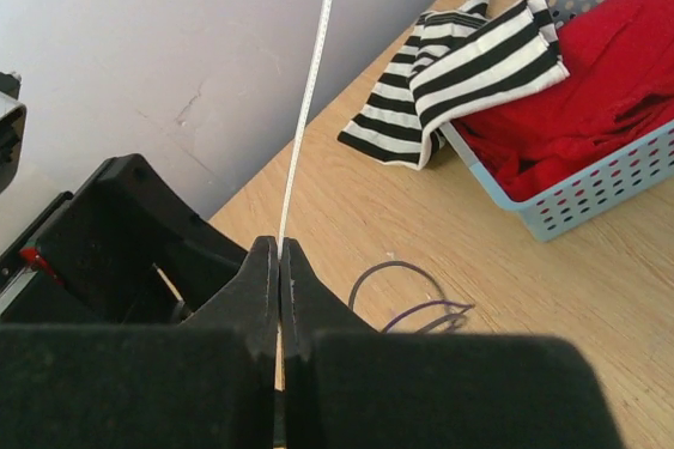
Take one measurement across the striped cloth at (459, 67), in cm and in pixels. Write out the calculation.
Real size ≈ 27.9 cm
Opposite edges: (341, 141), (548, 12)
Size in pixels = √((548 - 341)² + (141 - 12)²) = 244 px
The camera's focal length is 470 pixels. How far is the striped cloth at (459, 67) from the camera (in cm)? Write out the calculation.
Distance = focal length × real size / size in pixels = 470 × 27.9 / 244 = 53.7 cm
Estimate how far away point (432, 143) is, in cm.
50.6
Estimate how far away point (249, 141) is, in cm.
77.4
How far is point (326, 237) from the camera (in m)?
0.59
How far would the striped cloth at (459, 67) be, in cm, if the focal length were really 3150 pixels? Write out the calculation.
Distance = focal length × real size / size in pixels = 3150 × 27.9 / 244 = 360.2 cm
